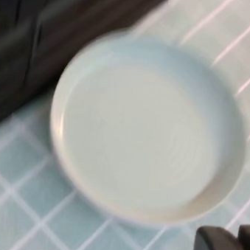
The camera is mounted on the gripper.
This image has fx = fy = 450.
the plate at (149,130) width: 18.4cm
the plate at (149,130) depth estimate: 43.7cm
